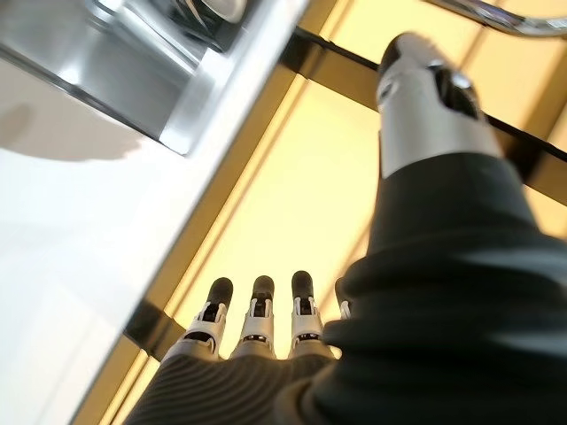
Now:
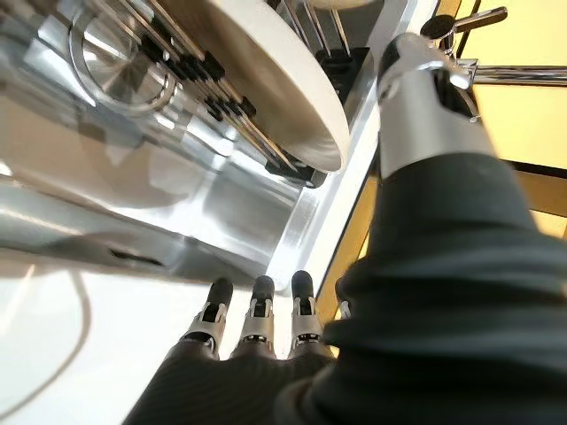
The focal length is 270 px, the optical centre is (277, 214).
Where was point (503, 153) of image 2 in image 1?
hidden
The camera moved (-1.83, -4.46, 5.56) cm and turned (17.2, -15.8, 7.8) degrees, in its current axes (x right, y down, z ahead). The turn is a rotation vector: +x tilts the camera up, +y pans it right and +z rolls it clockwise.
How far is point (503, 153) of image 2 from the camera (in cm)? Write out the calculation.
Match in image 1: hidden, so can't triangulate
Estimated depth ≈ 38.6 cm
